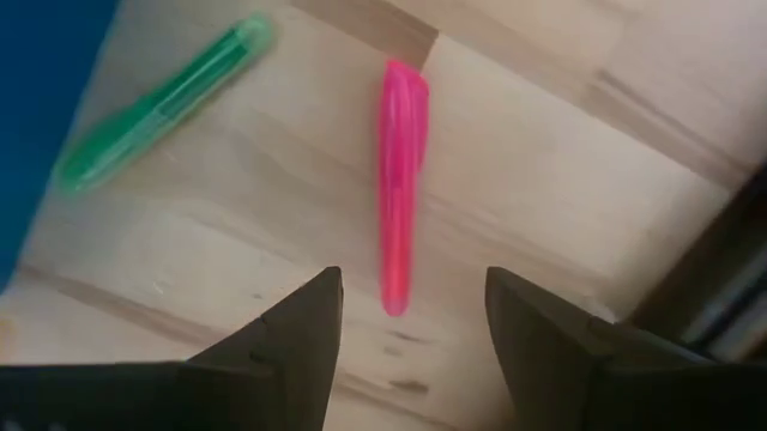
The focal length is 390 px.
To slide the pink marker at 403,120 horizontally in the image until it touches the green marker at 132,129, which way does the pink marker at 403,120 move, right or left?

left

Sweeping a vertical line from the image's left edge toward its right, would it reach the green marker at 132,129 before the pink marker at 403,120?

yes

